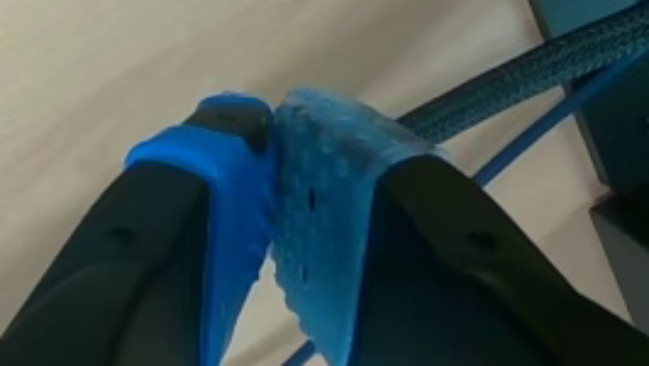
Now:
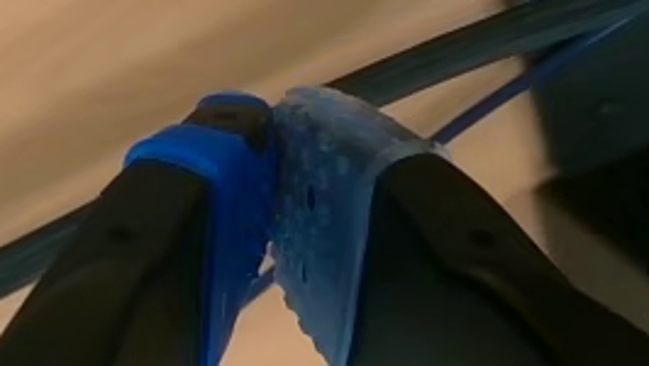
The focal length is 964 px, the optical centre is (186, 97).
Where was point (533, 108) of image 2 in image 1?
[579, 130]
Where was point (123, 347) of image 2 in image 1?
on the gripper
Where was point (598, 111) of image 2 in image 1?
out of view
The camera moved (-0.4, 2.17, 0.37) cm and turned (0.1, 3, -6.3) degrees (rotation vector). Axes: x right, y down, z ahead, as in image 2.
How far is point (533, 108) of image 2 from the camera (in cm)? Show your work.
Match in image 1: (579, 130)
Lens distortion: small
Corrected for the turn = (579, 130) rotated by (-0.1, -3, 6.3) degrees = (516, 170)
Parallax in y = 170 - 108 = 62 px
Pixels from centre = 170 - 97 = 73 px
Depth = (focal length * move down - pixels from centre * move ahead) / parallax = (964 * 2.17 - 73 * 0.37) / 62 = (2091.88 - 27.01) / 62 = 2064.87 / 62 = 33.3 cm
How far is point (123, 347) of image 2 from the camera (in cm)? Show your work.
Match in image 1: it moves with the camera, so can't triangulate
Estimated depth: about 7.8 cm
